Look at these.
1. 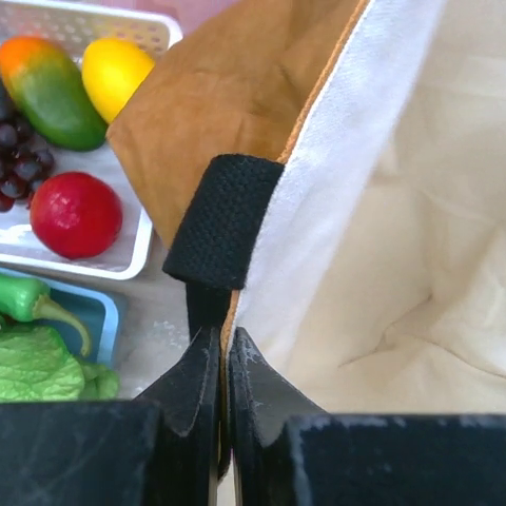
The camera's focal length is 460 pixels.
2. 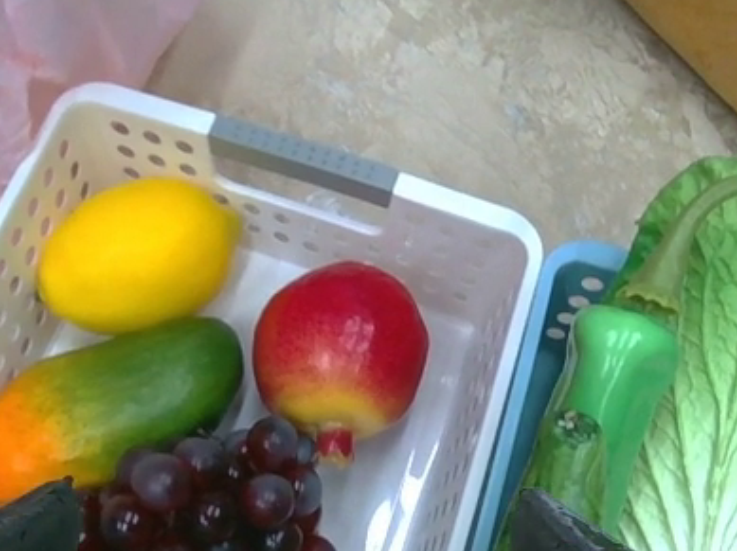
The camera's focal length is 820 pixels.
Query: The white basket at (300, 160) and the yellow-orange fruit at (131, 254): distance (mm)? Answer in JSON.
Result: {"answer_mm": 79}
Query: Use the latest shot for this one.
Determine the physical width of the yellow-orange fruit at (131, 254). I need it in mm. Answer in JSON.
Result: {"answer_mm": 62}
